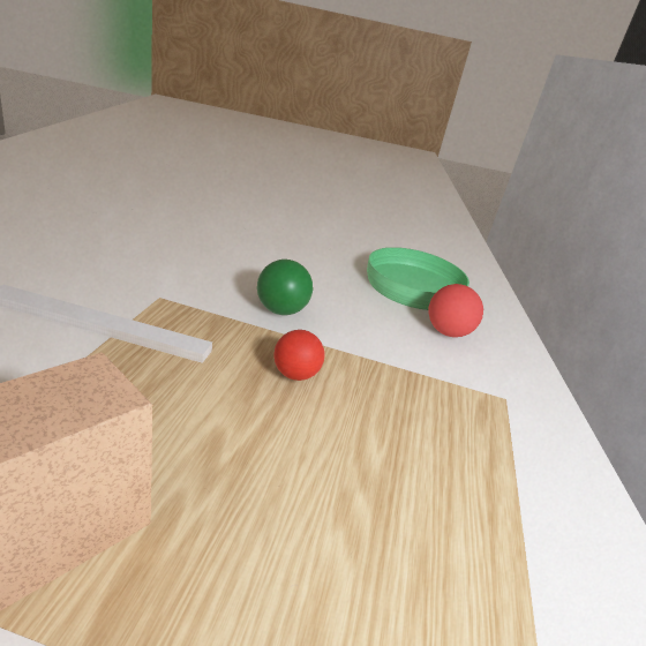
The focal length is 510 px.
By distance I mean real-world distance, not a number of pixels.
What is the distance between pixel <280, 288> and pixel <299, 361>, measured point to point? 10.4 cm
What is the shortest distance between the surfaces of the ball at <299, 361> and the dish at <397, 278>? 17.7 cm
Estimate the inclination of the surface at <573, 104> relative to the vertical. 0°
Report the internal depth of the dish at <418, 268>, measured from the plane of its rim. 2.1 cm
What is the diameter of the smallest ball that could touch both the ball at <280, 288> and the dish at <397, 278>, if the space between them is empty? 10.6 cm
